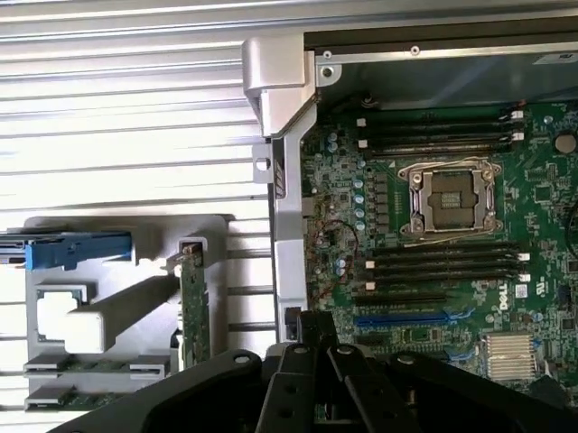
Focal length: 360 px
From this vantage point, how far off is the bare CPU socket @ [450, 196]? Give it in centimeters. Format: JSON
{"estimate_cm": 34.9}
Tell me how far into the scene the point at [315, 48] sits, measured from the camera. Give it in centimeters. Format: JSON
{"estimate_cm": 20.4}
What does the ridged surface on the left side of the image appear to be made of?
Silver-coloured metal.
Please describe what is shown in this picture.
A black gripper is positioned near an open computer chassis containing a green circuit board, beside a grey holder with several components on a ridged, silver-coloured surface.
